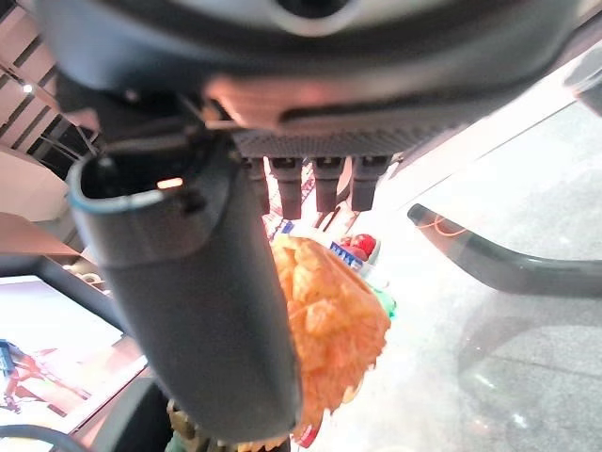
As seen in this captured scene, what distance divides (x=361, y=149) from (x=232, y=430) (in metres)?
0.08

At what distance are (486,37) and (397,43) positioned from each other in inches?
0.54

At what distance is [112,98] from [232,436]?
8.0 cm

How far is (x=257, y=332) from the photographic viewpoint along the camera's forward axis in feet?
0.20

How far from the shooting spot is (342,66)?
0.145 ft

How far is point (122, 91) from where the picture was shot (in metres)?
0.05

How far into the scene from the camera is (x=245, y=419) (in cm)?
7.1

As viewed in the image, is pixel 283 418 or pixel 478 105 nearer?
pixel 478 105

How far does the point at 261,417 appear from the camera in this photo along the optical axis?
0.07 metres

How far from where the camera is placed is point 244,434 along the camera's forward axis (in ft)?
0.24

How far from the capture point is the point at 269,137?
0.06m

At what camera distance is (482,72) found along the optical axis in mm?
47

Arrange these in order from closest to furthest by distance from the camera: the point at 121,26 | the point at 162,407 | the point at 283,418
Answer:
the point at 121,26
the point at 283,418
the point at 162,407

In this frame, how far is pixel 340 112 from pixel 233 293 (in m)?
0.04

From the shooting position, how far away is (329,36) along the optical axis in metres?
0.04

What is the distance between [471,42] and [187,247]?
0.06 m

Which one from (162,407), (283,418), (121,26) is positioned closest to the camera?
(121,26)

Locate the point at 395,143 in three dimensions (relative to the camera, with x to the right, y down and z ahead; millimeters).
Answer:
(23, -21, 68)

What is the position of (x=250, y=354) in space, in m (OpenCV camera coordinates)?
(-0.011, 0.027, 0.062)

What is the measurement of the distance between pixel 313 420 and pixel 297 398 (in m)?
0.03

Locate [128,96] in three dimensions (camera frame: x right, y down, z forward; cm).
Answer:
(-2.9, -2.3, 4.9)

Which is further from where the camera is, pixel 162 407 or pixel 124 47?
pixel 162 407

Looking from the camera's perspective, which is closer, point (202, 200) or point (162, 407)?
point (202, 200)
